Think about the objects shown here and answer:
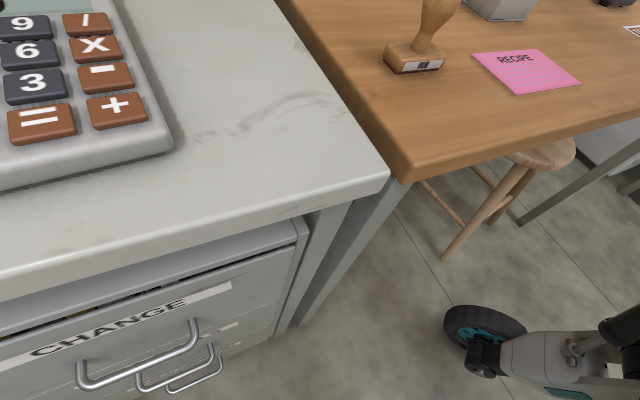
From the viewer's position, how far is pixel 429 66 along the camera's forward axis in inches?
11.61

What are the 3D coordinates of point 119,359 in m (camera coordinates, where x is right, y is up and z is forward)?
(-0.224, -0.178, 0.325)

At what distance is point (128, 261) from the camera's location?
6.38 inches

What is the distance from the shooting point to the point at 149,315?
0.837 feet

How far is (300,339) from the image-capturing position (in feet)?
2.626

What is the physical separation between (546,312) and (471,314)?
18.17 inches

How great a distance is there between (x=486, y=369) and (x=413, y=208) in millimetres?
572

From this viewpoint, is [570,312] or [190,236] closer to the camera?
[190,236]

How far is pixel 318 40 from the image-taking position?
30.3 cm

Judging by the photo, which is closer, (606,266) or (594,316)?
(594,316)

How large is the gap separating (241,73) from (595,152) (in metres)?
1.905

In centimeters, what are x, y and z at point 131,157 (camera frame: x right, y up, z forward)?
(-10.9, 2.5, 16.8)

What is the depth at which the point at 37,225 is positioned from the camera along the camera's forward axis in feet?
0.472

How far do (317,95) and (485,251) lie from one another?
3.569ft

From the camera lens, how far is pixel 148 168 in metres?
0.174

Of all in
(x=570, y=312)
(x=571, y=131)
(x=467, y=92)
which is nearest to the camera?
(x=467, y=92)

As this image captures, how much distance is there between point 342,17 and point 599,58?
1.284 feet

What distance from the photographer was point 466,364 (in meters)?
0.751

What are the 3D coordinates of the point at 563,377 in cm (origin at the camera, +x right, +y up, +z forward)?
(47.0, -34.3, 56.3)

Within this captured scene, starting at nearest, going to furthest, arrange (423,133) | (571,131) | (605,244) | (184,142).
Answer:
1. (184,142)
2. (423,133)
3. (571,131)
4. (605,244)

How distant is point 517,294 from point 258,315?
98.3 centimetres

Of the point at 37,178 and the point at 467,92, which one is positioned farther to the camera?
the point at 467,92

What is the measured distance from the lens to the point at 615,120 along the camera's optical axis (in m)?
0.360
